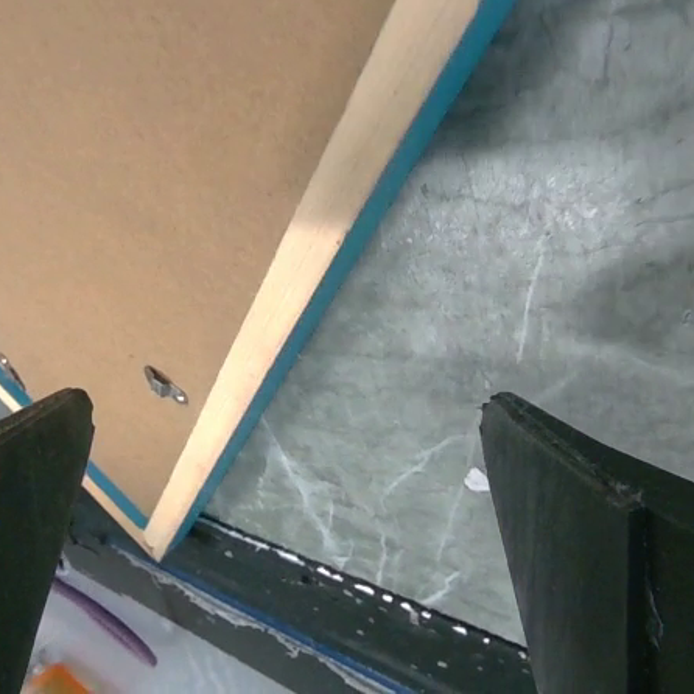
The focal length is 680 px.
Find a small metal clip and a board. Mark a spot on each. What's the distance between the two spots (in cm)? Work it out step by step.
Small metal clip: at (165, 389), depth ≈ 26.8 cm
Board: at (109, 133), depth ≈ 20.9 cm
Gap in the image plane ≈ 8.6 cm
Depth gap = 26.8 − 20.9 = 5.9 cm
Straight-line distance = √(gap in the image plane² + depth gap²) = √(8.6² + 5.9²) = 10.4 cm
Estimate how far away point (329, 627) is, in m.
0.309
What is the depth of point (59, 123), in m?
0.221
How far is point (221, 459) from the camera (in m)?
0.263
